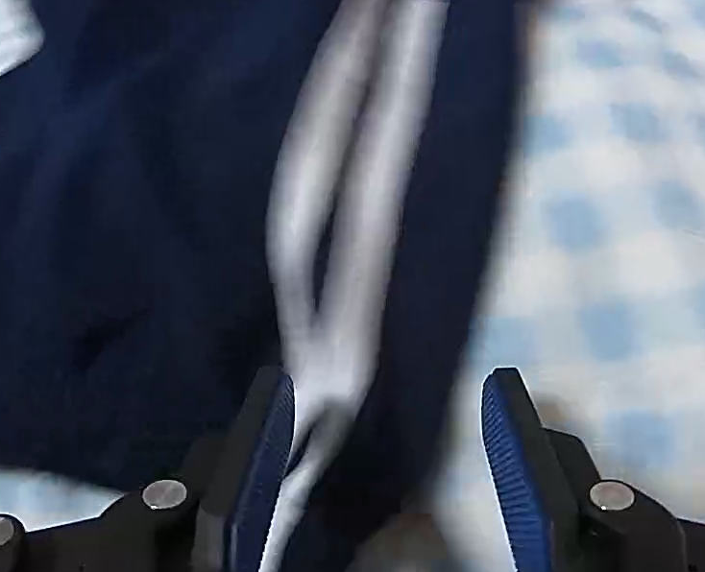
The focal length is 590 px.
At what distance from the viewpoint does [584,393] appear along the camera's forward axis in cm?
16.4

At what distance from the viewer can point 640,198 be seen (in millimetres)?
179

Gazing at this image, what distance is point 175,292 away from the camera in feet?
0.638

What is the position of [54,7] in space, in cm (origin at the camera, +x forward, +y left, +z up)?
(29.8, 18.7, 16.6)

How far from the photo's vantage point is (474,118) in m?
0.200

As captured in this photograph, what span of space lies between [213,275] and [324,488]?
79mm

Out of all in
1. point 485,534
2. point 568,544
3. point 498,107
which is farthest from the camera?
point 498,107

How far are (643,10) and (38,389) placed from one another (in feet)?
0.974

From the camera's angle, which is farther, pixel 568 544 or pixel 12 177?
pixel 12 177

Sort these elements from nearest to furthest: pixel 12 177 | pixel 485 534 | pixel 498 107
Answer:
pixel 485 534 < pixel 498 107 < pixel 12 177

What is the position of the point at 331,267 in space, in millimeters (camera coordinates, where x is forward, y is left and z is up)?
(182, 6, 6)

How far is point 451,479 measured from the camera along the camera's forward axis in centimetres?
16.6

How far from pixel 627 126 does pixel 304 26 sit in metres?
0.140

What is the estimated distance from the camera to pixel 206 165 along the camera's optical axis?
0.700ft

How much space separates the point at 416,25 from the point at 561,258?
117mm

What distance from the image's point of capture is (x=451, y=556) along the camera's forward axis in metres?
0.157

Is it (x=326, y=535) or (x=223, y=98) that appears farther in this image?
(x=223, y=98)

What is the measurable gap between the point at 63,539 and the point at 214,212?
0.471 feet

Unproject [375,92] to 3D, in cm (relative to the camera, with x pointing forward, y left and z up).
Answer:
(21.6, -0.8, 7.4)

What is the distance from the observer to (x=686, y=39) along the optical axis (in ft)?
0.637

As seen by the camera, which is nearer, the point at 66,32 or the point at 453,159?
the point at 453,159

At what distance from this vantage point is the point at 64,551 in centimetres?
7.3

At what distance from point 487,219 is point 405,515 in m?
0.098
